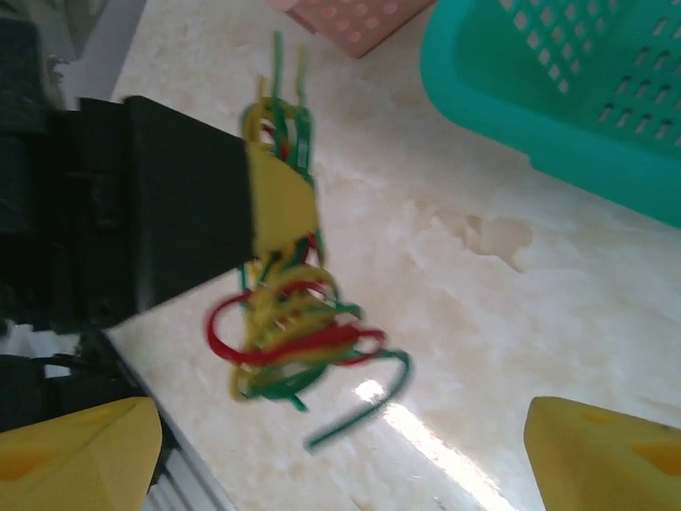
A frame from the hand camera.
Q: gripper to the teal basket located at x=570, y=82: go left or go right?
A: For the teal basket located at x=570, y=82, it's right.
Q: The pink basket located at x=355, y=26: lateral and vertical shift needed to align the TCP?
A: Just 0.4 in to the right and 3.6 in up.
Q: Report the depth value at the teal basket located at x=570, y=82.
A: Approximately 8.4 in.
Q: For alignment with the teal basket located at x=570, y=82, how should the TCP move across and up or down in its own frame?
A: To center the teal basket located at x=570, y=82 on the tool axis, the gripper moves 4.7 in to the right and 2.4 in up.
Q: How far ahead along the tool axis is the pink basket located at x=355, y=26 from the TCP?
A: 9.8 in or so.
